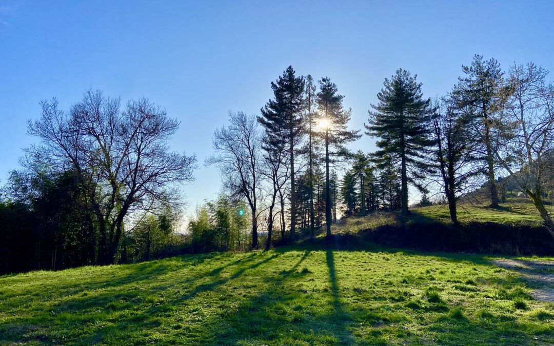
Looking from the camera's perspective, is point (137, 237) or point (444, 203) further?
point (137, 237)

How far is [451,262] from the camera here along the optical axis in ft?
52.9

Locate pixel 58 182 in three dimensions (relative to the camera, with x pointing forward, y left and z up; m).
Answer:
(20.31, 14.65, -0.62)

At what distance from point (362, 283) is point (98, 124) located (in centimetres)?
2099

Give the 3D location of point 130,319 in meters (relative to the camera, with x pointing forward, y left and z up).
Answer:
(6.83, 3.30, -3.29)

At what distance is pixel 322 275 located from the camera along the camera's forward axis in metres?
12.4

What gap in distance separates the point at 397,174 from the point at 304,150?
9.61 m

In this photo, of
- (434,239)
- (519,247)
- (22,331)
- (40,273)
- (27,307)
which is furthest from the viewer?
(434,239)

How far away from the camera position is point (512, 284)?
9898 millimetres

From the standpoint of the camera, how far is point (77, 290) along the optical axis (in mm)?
9539

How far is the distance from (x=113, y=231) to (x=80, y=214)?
3541 mm

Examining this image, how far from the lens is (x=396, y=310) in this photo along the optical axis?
7484 millimetres

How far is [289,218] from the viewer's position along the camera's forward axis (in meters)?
54.5

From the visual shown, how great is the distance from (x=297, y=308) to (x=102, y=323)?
4.46 metres

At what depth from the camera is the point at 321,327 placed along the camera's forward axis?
6.48 metres

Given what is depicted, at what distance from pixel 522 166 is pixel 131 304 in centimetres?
1522

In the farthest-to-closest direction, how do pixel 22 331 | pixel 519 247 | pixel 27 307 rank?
1. pixel 519 247
2. pixel 27 307
3. pixel 22 331

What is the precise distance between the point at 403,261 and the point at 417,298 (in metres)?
8.70

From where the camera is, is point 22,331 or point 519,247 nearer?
point 22,331

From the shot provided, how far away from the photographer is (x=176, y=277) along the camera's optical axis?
12008 millimetres

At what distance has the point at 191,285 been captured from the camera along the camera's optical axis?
10328mm

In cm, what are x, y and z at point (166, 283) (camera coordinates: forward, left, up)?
(1080, 393, -393)

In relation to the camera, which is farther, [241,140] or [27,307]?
[241,140]
